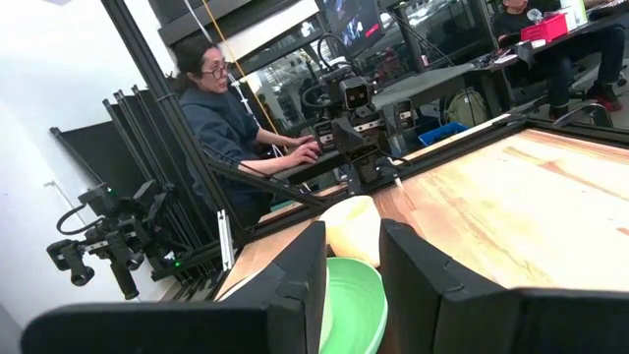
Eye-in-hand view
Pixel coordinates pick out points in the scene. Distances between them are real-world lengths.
> What is the distance between the spot at x=37, y=54 and the spot at x=54, y=104, measured point to point?
0.44 meters
> How far apart, point to point, are the spot at x=11, y=200 and the spot at x=122, y=137?
0.91 meters
> Work out which of the spot at x=54, y=104 and the spot at x=243, y=59 is closer to the camera.
the spot at x=54, y=104
